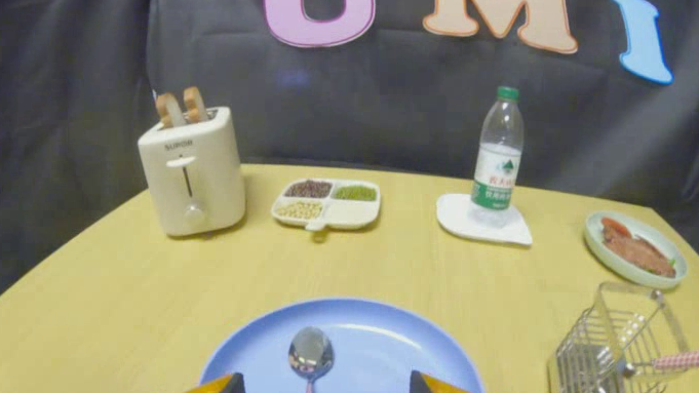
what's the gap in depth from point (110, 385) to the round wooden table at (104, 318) About 8.3 cm further away.
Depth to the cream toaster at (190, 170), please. Estimated at 41.4 cm.
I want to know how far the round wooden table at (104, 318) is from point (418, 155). Somewhere around 68.6 cm.
